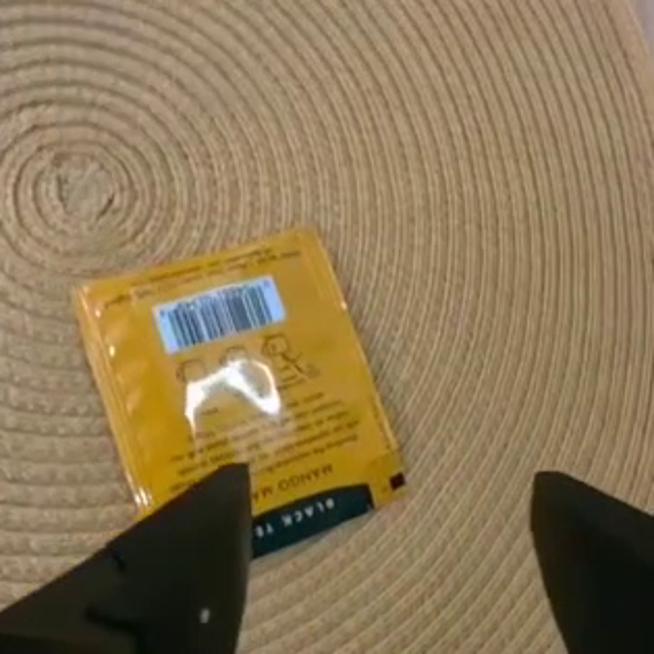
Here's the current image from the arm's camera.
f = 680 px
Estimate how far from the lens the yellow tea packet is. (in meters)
0.168
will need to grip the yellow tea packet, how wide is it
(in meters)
0.066
